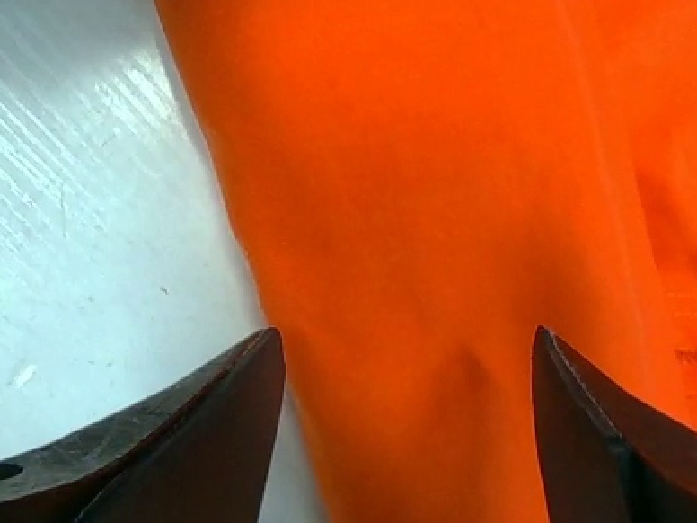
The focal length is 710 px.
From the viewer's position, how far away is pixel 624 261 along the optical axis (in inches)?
7.25

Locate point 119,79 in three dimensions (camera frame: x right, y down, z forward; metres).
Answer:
(-0.056, -0.045, 0.182)

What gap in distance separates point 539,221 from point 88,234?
0.367 ft

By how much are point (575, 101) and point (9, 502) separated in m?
0.15

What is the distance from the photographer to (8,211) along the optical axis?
17.7 centimetres

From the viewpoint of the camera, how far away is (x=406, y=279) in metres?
0.17

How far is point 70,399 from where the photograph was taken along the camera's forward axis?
18.2cm

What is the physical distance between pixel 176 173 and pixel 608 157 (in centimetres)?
11.3

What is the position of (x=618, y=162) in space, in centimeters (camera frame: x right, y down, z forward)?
(7.5, -2.8, 18.9)

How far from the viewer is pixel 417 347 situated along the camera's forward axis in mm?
171

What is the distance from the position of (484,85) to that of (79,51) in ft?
0.32

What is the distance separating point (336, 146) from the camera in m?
0.16

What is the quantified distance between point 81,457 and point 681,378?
0.18 meters

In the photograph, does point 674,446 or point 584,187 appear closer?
point 674,446

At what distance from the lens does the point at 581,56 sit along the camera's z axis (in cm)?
17.9

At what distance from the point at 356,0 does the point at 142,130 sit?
0.06m

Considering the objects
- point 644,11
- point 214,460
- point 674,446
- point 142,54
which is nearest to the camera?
point 674,446

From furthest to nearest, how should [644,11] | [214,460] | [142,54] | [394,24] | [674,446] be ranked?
1. [644,11]
2. [142,54]
3. [394,24]
4. [214,460]
5. [674,446]

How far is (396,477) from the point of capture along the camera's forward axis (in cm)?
17.5

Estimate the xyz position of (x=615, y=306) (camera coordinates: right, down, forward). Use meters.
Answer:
(0.071, 0.012, 0.182)

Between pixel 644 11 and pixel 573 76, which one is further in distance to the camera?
pixel 644 11

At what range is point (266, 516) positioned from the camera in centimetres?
19.7

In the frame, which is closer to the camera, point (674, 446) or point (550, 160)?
point (674, 446)
